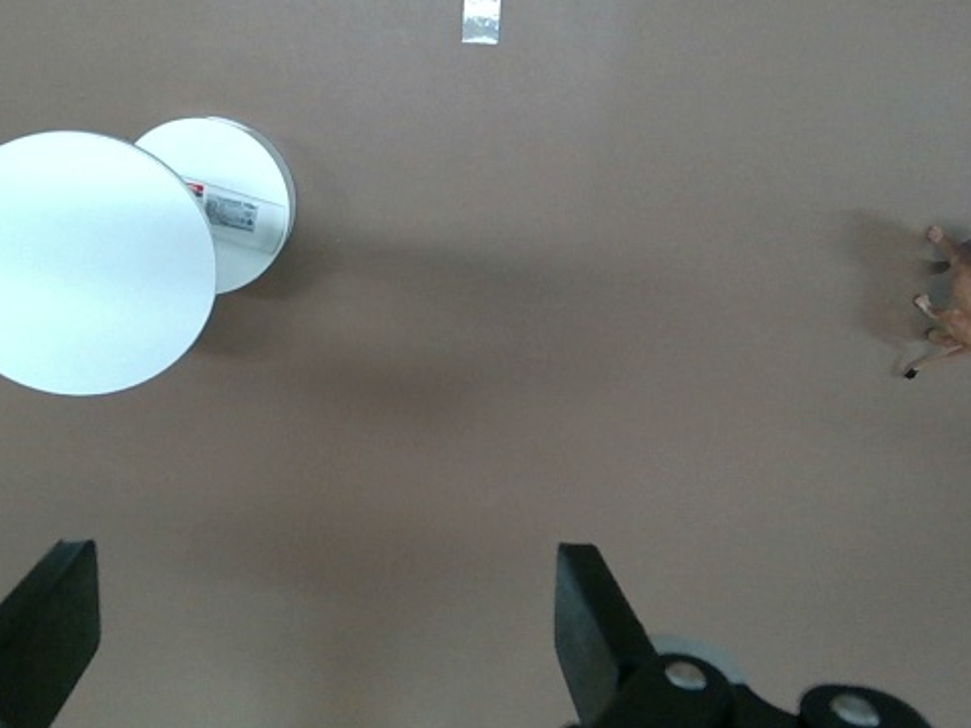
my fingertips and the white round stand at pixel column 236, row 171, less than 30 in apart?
yes
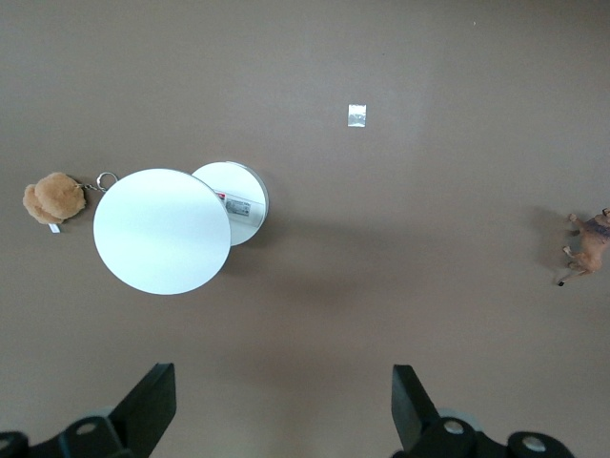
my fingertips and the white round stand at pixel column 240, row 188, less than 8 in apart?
no
